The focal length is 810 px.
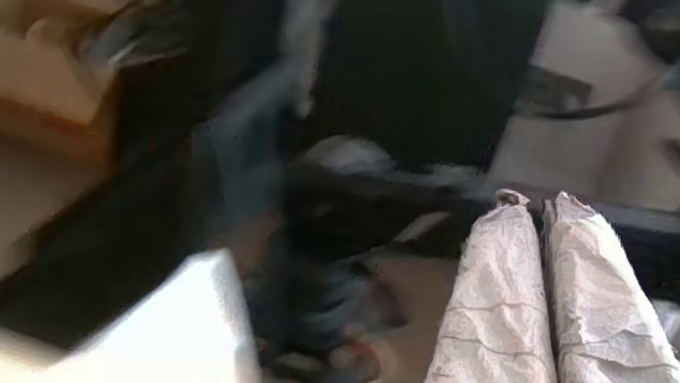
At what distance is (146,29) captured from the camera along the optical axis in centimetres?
173.6

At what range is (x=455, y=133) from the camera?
68.92 inches

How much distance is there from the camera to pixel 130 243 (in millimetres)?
285

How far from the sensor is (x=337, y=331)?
2.247 feet

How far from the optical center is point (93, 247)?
0.289m

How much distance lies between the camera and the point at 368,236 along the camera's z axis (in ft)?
2.067

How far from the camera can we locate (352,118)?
178.0cm

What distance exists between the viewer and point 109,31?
180.6 centimetres
